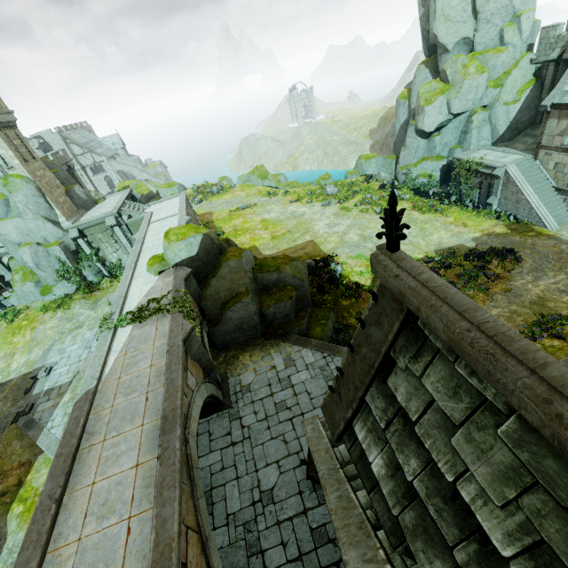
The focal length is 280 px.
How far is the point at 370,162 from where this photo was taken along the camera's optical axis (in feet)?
113

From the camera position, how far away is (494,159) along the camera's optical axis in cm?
2444

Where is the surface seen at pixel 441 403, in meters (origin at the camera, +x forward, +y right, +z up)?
(3.42, 1.90, -1.44)

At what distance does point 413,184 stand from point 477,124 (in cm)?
721

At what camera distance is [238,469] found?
40.1 ft

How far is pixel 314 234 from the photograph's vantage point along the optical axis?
1053 inches

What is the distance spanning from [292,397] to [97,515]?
8.62 m

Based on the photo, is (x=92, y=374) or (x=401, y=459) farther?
(x=92, y=374)

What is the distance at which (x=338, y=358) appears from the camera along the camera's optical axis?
15.4 m

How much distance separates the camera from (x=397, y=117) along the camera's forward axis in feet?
116

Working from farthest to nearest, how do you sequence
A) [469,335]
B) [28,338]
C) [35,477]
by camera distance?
[28,338], [35,477], [469,335]

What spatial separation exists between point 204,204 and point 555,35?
129 feet

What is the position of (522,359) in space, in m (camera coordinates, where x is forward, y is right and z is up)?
(2.47, 2.07, -0.66)

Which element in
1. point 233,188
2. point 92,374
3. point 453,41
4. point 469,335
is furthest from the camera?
point 233,188

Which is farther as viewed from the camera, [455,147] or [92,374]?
[455,147]

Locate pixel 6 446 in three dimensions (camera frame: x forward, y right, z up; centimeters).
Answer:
(1688, -1648, -968)

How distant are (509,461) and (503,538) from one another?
74 cm

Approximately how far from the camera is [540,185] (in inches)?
880

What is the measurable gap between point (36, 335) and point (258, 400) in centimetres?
2166

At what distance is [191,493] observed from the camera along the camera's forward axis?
8.22 metres

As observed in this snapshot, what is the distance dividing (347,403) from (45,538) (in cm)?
870

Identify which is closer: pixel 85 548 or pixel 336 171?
pixel 85 548

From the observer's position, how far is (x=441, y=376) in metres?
3.46
